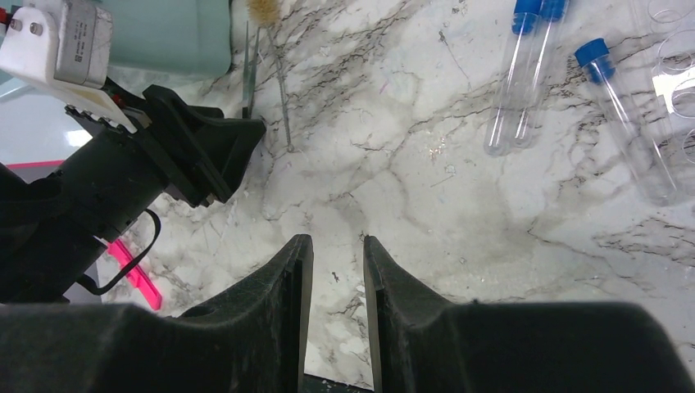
### What's the along-axis gap between the gripper tips and the wiry brush at [264, 18]?
Estimated 25.0 cm.

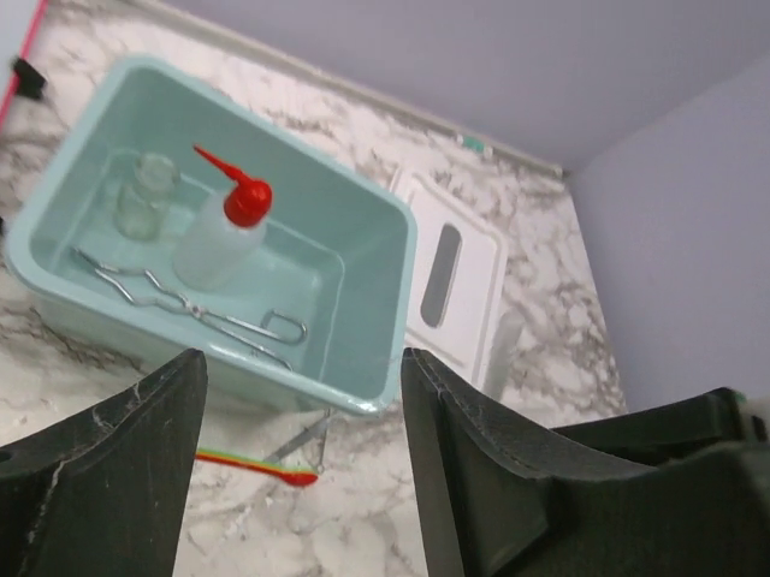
### What's the along-axis gap between the gripper tips and the teal bin at [325, 273]?
Estimated 31.0 cm.

